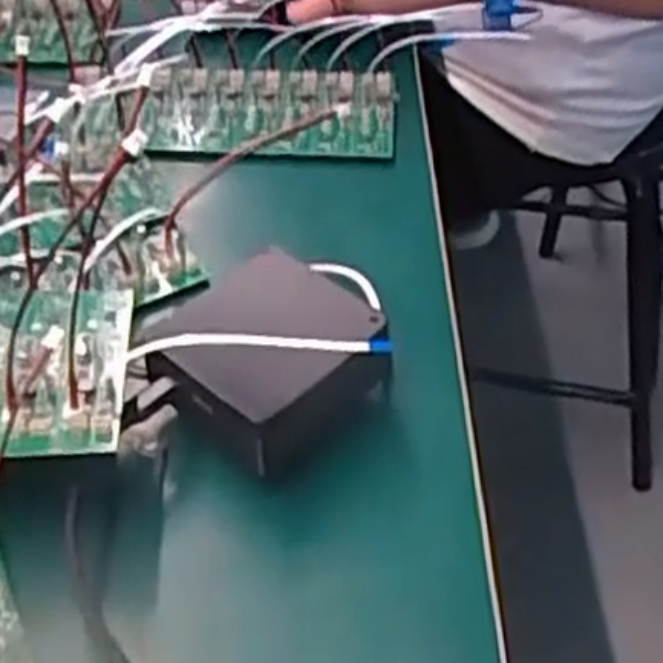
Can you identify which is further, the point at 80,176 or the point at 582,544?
the point at 582,544

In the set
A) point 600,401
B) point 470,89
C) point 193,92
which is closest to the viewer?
point 193,92

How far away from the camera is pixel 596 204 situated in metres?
1.411

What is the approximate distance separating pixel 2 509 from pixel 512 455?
2.883ft

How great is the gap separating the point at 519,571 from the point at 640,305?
0.337 m

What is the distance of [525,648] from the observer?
1.325 m

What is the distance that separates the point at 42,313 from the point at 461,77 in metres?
0.546

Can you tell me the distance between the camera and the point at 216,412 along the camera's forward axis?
43.4 centimetres

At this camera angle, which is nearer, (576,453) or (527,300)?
(576,453)

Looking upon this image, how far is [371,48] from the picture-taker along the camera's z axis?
62.0 centimetres

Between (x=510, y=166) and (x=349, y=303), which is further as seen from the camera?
(x=510, y=166)

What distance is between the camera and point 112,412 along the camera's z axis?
0.406m

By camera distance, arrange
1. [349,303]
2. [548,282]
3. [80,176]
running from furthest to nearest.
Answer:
[548,282] > [80,176] > [349,303]

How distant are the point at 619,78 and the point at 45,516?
2.245 ft

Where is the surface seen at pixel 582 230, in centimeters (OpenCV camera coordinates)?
(33.9, -13.7, 149.9)

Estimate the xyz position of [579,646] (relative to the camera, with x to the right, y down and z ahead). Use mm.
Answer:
(288, 366, 1325)

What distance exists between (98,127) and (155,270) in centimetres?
12.6

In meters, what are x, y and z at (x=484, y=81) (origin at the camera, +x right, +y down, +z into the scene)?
(0.126, -0.206, 0.905)

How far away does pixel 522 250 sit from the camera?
1511 millimetres

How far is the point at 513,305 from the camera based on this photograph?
60.65 inches

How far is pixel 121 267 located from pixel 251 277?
9.0cm

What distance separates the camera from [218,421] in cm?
43.6

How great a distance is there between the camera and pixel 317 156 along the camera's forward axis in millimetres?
600
